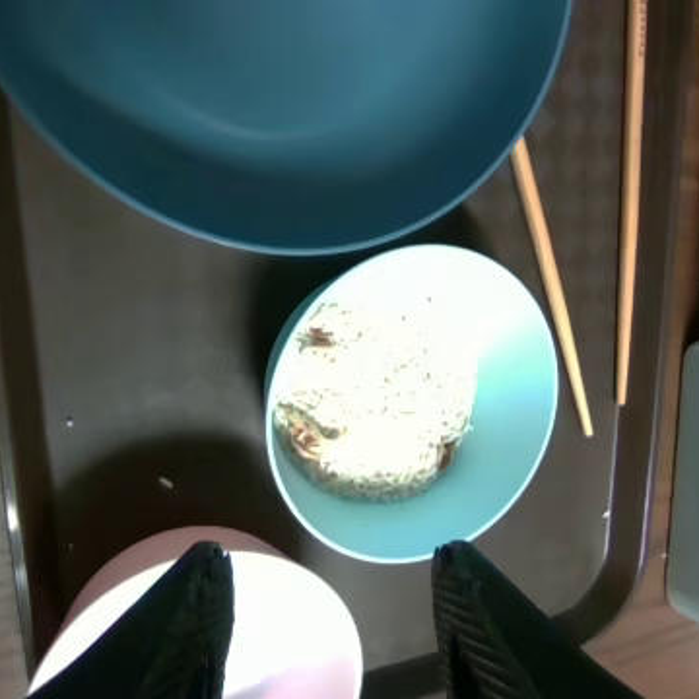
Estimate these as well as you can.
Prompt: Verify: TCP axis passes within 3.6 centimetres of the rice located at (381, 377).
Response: No.

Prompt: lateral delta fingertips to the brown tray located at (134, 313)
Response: It comes to 7.1 centimetres left.

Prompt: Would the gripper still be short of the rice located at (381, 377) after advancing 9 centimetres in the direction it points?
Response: Yes.

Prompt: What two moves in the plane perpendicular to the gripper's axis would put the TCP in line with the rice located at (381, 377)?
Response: The gripper should go 2.3 centimetres right and 5.3 centimetres down.

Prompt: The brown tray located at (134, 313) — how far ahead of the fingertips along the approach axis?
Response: About 14.6 centimetres along the axis.

